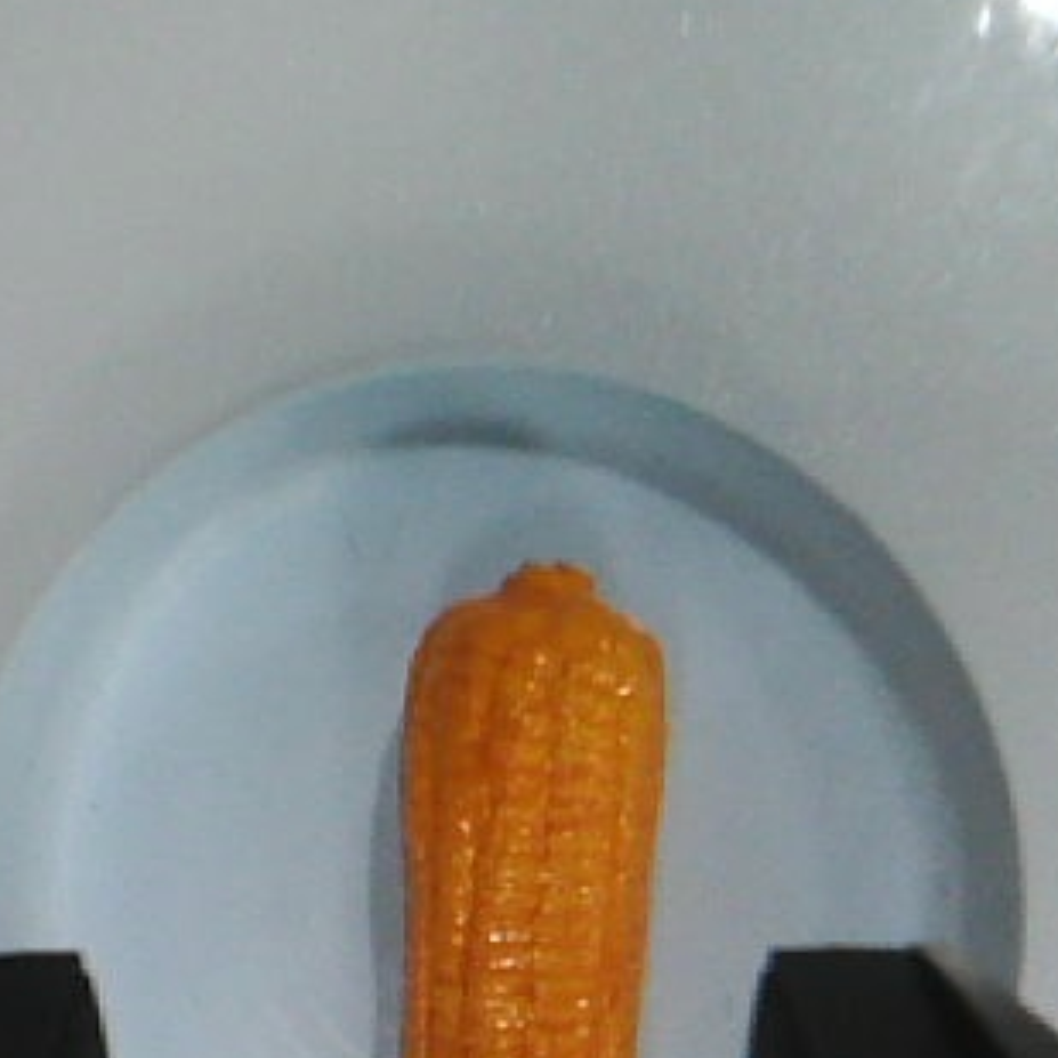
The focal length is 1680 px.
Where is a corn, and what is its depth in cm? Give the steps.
Position in the image: (539, 686)
Edges: (408, 996), (637, 999)
Span in pixels = √((637 - 408)² + (999 - 996)²) = 229 px
Real span ≈ 3.6 cm
Distance = focal length · real span / span in pixels = 1680 · 3.6 / 229 = 26.4 cm
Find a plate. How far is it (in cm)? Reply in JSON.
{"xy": [179, 796], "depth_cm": 31.2}
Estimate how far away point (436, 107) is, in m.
0.319
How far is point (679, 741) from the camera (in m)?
0.302
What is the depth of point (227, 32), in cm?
32.5
